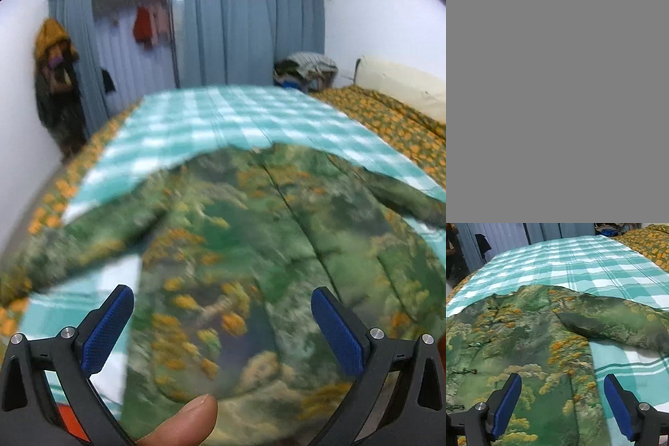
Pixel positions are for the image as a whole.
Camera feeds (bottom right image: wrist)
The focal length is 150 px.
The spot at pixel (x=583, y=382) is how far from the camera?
0.232 m.
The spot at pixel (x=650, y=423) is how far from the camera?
0.060 m.
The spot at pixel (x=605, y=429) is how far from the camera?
0.172 m.
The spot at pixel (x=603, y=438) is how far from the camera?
0.163 m.
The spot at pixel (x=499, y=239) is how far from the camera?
3.111 m.
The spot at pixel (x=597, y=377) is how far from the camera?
0.255 m.
